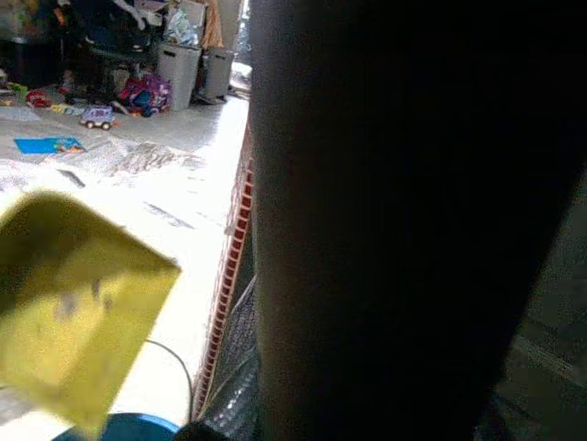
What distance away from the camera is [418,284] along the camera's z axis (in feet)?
0.22

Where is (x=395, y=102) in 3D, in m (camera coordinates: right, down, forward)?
(0.018, -0.021, 0.069)

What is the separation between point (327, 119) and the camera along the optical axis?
0.08 metres

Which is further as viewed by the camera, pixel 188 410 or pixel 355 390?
pixel 188 410

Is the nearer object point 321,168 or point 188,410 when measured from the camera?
point 321,168

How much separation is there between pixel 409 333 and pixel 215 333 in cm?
67.4

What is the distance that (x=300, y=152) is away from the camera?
0.08m

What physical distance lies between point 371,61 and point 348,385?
6.4cm

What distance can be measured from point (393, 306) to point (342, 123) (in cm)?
3.7

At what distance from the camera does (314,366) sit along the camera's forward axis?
0.08 m

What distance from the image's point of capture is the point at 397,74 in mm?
68

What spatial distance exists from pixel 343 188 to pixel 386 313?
2.6 centimetres

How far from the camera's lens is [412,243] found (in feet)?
0.22

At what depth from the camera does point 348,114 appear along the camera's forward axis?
7.4cm

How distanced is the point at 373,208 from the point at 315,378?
0.04 metres

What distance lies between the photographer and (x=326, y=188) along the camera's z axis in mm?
81

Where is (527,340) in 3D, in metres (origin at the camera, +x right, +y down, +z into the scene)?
(0.258, 0.139, 0.418)

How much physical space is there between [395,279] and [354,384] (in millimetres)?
26

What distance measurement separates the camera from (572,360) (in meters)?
0.40

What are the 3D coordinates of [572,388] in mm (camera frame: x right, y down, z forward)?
(295, 184, 404)
